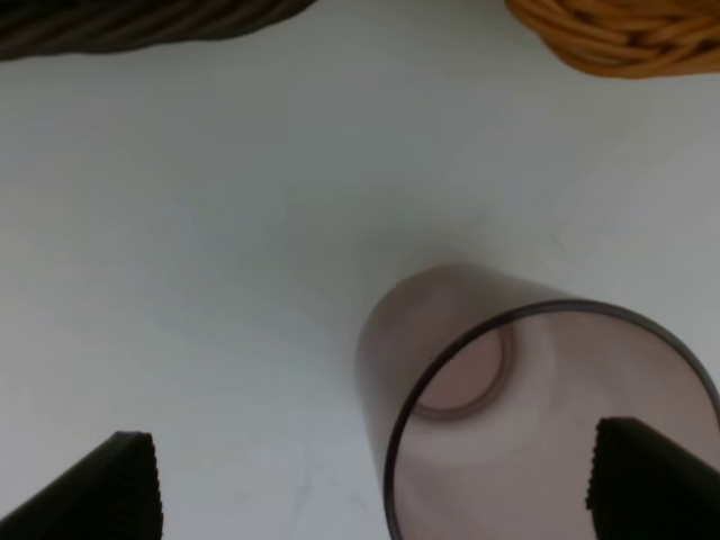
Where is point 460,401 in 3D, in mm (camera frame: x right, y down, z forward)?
(31, 41, 221)

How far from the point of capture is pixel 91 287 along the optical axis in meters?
0.203

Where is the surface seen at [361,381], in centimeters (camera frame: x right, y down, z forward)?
(-0.1, 3.4, 21.1)

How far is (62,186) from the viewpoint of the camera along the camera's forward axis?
19.9 cm

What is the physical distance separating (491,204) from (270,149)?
70 millimetres

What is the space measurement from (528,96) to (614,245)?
0.056 m

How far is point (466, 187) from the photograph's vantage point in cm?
21.3

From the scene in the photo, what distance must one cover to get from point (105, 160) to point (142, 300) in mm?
42

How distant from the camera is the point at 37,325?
203 mm

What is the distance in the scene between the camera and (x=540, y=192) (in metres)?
0.216

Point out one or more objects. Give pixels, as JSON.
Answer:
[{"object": "cup", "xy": [541, 416]}]

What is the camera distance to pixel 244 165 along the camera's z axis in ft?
0.669

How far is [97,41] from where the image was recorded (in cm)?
19.4

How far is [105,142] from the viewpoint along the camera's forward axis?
199mm

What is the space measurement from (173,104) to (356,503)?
0.135 metres
